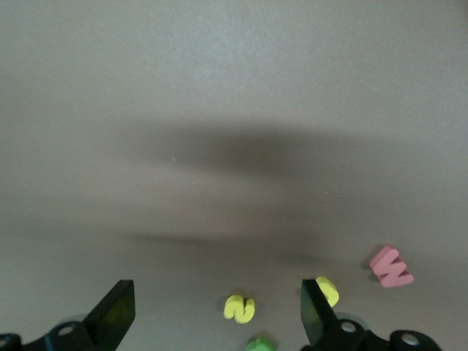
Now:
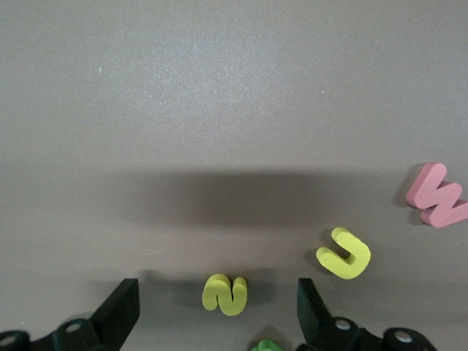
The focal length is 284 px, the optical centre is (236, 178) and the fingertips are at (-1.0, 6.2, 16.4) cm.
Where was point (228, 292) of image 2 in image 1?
[242, 308]
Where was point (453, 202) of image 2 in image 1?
[399, 273]
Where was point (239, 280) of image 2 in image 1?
[250, 301]
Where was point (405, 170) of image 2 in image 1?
[372, 247]
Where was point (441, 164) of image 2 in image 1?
[395, 250]
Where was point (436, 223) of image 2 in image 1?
[385, 285]
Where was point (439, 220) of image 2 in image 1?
[387, 283]
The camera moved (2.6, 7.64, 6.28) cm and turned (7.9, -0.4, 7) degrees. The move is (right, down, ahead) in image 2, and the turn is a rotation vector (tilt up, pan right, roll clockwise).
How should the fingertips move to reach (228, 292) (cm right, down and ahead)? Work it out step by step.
Same point in image 1: (242, 308)
Lens distortion: small
Without the rotation = (242, 308) rotated by (-7.9, 0.4, -7) degrees = (264, 357)
Shift in y = 357 - 292 = 65 px
Pixels from centre = 357 - 178 = 179 px
Depth = (focal length * move down - pixels from centre * move ahead) / shift = (284 * 7.64 - 179 * 6.28) / 65 = (2169.76 - 1124.12) / 65 = 1045.64 / 65 = 16.1 cm
Right of the camera = (x - centre x) * depth / focal length = (228 - 236) * 16.1 / 284 = -0.5 cm
Down from the camera = (y - centre y) * depth / focal length = (292 - 178) * 16.1 / 284 = 6.5 cm
From the fingertips = (right, down, depth) - fingertips = (-0.5, 6.5, 16.1) - (-1.0, 6.2, 16.4) = (0.5, 0.3, -0.3) cm
Between the fingers? yes
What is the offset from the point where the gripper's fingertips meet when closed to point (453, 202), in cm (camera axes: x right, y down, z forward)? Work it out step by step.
Same point in image 1: (399, 273)
Lens distortion: small
Without the rotation = (399, 273) rotated by (-7.9, 0.4, -7) degrees = (424, 297)
Shift in y = 297 - 202 = 95 px
Pixels from centre = 297 - 178 = 119 px
Depth = (focal length * move down - pixels from centre * move ahead) / shift = (284 * 7.64 - 119 * 6.28) / 95 = (2169.76 - 747.32) / 95 = 1422.44 / 95 = 15.0 cm
Right of the camera = (x - centre x) * depth / focal length = (453 - 236) * 15.0 / 284 = 11.5 cm
Down from the camera = (y - centre y) * depth / focal length = (202 - 178) * 15.0 / 284 = 1.3 cm
From the fingertips = (right, down, depth) - fingertips = (11.5, 1.3, 15.0) - (-1.0, 6.2, 16.4) = (12.5, -4.9, -1.4) cm
Between the fingers? no
